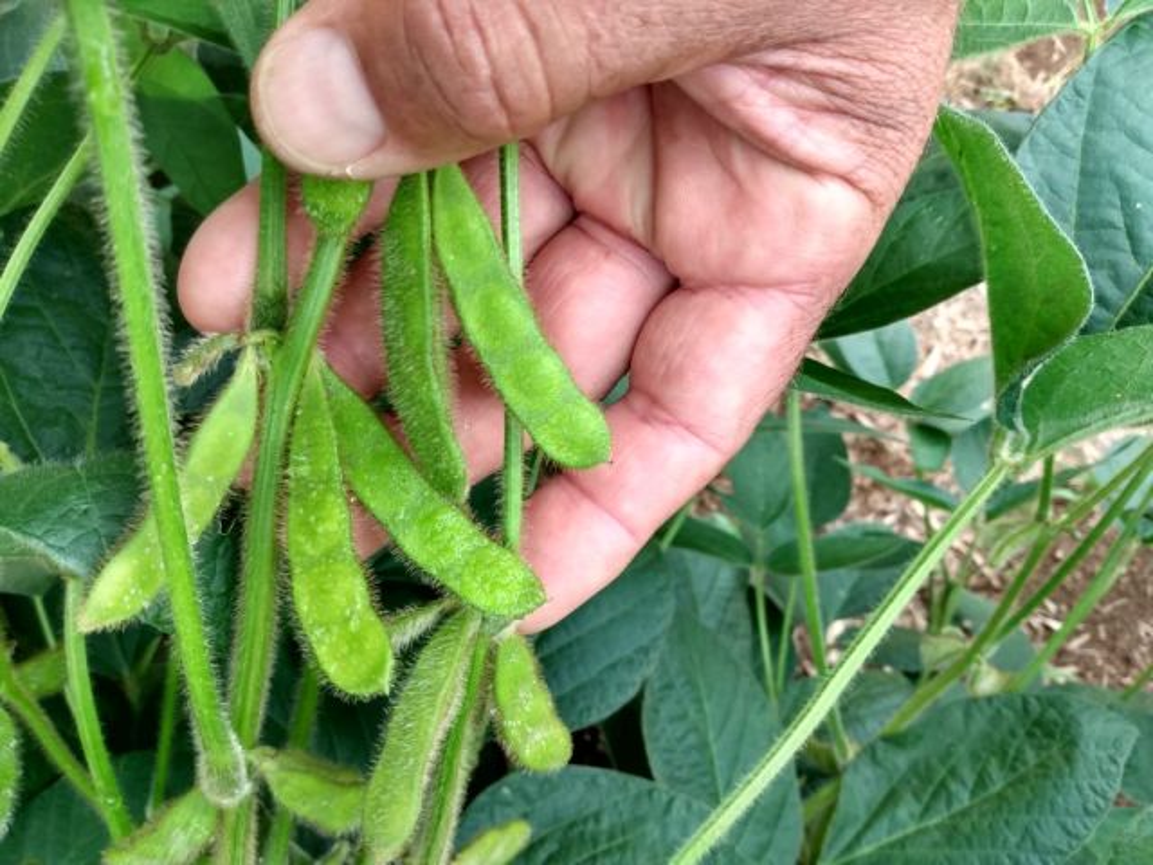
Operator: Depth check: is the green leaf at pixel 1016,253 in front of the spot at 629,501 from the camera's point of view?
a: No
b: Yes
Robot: b
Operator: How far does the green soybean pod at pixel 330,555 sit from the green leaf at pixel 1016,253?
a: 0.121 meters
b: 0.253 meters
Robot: a
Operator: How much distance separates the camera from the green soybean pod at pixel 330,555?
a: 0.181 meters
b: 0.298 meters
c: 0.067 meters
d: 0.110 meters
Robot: b
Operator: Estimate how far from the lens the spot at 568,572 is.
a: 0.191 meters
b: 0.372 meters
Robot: b
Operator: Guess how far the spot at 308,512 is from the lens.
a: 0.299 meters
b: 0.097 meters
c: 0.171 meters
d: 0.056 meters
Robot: a
